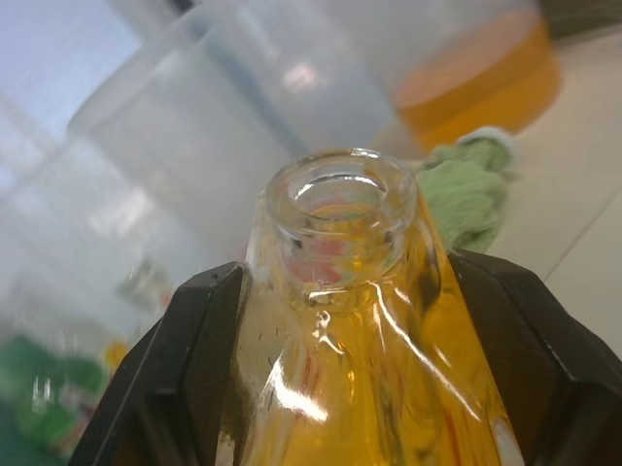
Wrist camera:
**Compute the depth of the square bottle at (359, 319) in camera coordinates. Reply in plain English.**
In this image, the depth of the square bottle at (359, 319) is roughly 8.4 cm.

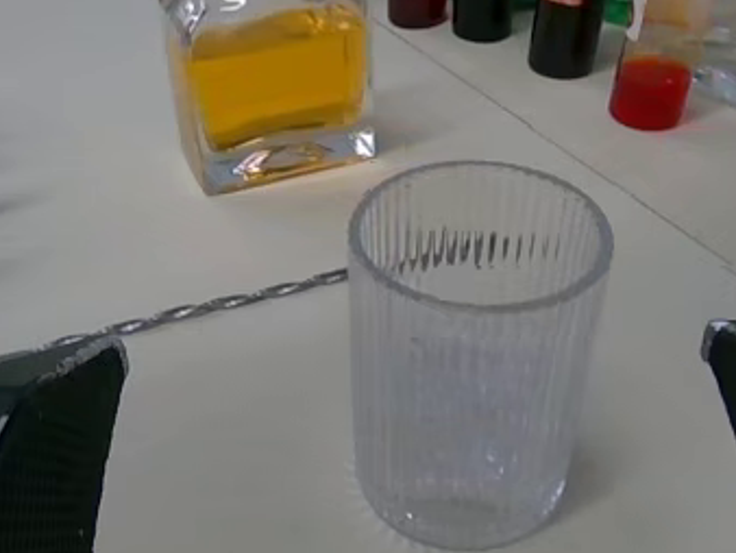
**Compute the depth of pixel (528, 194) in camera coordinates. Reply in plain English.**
In this image, the depth of pixel (528, 194) is roughly 24.9 cm.

